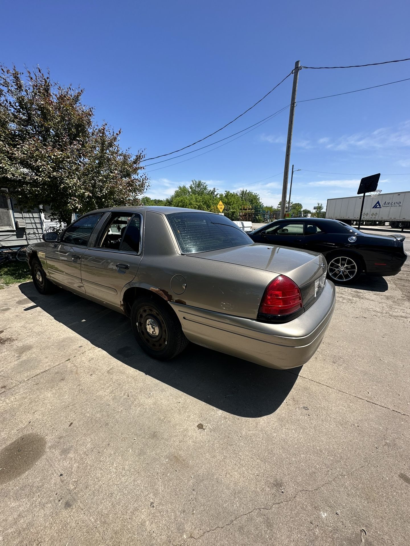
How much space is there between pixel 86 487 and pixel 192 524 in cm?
66

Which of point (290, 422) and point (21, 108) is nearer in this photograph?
point (290, 422)

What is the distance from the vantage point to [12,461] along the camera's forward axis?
5.00 feet

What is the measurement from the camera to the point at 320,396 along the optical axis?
209 centimetres

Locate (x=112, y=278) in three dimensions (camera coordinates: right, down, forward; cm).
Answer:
(-110, 6, 275)

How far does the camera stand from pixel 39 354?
8.85 feet

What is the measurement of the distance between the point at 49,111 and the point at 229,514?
804 cm

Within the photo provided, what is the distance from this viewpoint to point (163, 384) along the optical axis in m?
2.23

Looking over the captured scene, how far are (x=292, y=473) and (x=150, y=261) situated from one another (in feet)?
6.56

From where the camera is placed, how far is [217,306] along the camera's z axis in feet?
6.31

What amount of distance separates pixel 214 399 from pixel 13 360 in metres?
2.30

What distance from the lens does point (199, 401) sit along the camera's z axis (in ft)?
6.66

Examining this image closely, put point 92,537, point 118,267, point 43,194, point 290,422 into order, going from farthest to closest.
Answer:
point 43,194, point 118,267, point 290,422, point 92,537

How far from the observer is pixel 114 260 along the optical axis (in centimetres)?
272

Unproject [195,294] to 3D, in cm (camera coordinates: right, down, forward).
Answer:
(-8, 19, 202)

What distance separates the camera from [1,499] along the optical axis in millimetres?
1312

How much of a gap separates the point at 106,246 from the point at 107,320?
1190 millimetres

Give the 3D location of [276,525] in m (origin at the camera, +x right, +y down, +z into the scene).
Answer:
(0.37, 1.33, 1.22)

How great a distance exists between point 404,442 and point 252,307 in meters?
1.42

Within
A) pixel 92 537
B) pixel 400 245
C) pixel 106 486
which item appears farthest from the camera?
pixel 400 245

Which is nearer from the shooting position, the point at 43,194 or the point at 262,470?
the point at 262,470

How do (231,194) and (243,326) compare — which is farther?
(231,194)

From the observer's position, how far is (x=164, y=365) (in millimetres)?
2518
